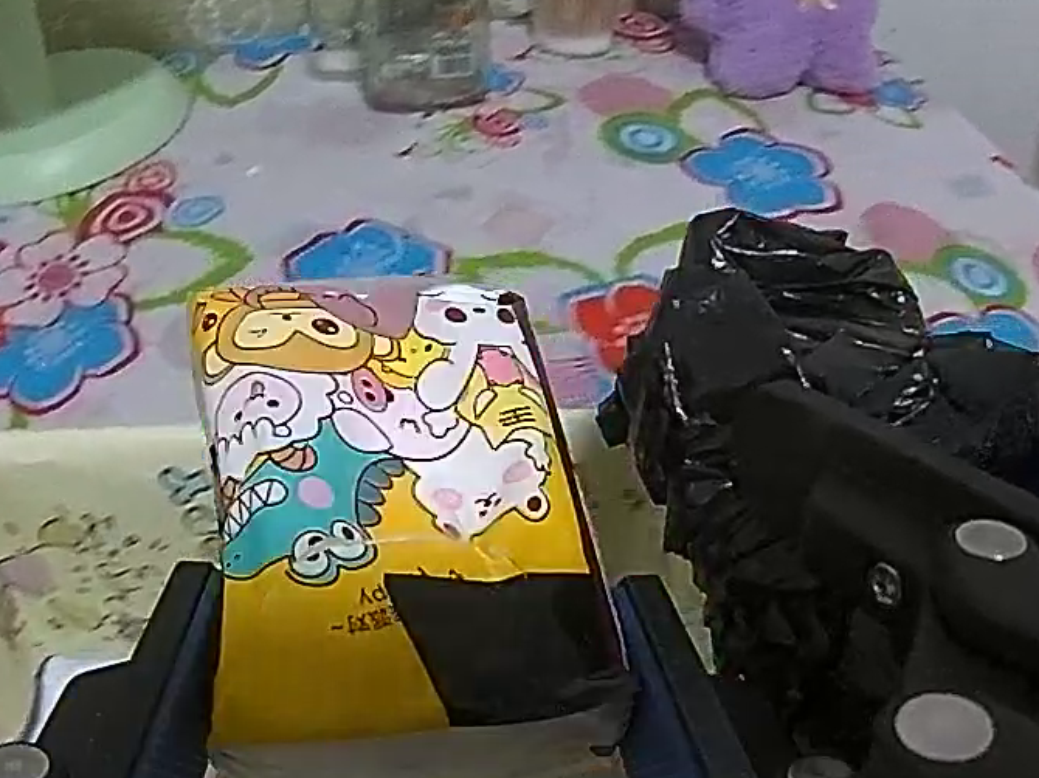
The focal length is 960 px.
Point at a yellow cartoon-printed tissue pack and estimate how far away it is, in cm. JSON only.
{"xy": [413, 620], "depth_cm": 10.0}
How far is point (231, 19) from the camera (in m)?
0.633
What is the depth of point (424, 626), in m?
0.100
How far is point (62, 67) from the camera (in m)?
0.573
